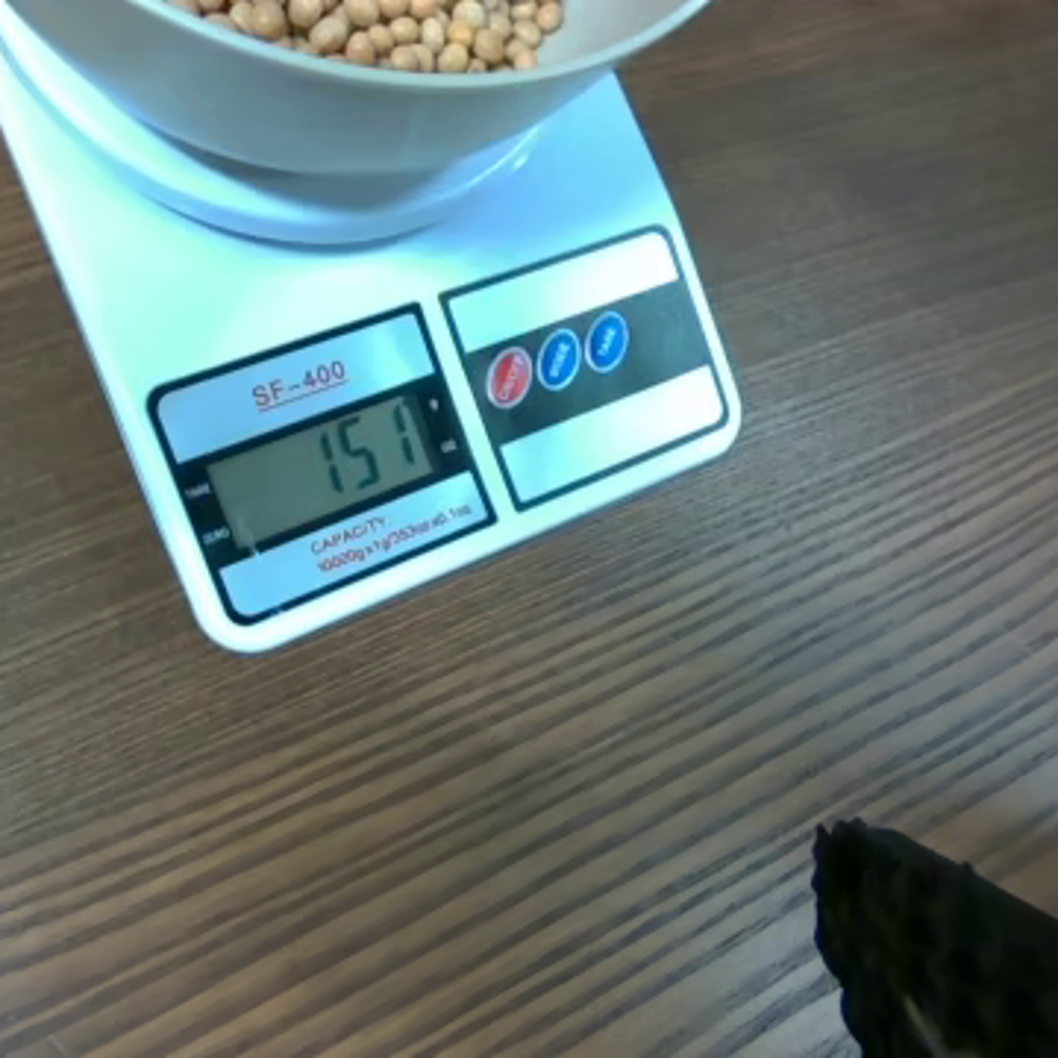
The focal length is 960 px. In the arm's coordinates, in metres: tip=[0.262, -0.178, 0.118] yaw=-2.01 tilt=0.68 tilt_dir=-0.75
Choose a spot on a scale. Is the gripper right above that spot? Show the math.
Scale: pixel (368, 442)
Spot straight below the gripper: (261, 776)
Gap right in the picture ≈ 0.020 m
Gap up in the picture ≈ 0.076 m
Picture right, in the arm's axes = (cos(yaw), sin(yaw)) = (cos(-2.01), sin(-2.01)) = (-0.425, -0.905)
Picture up, in the arm's axes = (-sin(yaw), cos(yaw)) = (0.905, -0.425)
Move = gap right × picture right + gap up × picture up = 0.020 × (-0.425, -0.905) + 0.076 × (0.905, -0.425) = (0.060, -0.050) m
Target = tip + move = (0.262, -0.178) + (0.060, -0.050) = (0.322, -0.228) m
Distance to move = √(0.060² + (-0.050)²) = 0.078 m
Lined up (within 0.02 m)? 0.078 ≥ 0.02, so no
